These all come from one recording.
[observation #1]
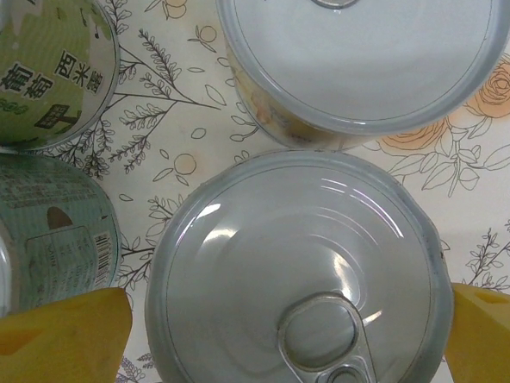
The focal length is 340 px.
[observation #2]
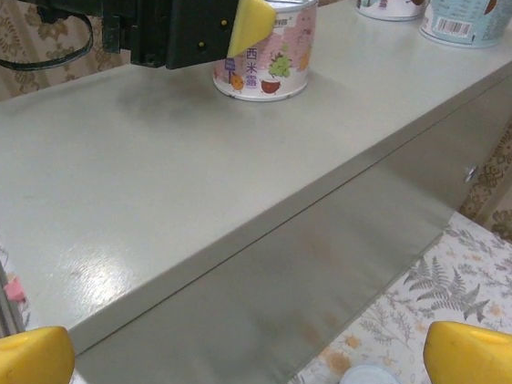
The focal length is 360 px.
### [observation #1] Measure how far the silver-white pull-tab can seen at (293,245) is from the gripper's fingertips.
2.4 cm

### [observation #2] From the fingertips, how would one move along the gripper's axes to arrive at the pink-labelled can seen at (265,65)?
1.4 cm right, then 5.7 cm up, then 18.5 cm forward

